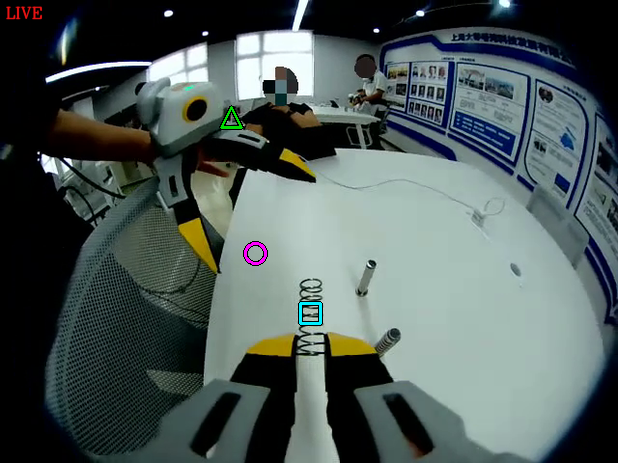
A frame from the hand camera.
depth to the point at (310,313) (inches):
9.3
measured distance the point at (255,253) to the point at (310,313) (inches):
5.4
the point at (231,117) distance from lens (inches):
110.4
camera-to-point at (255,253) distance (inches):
12.4
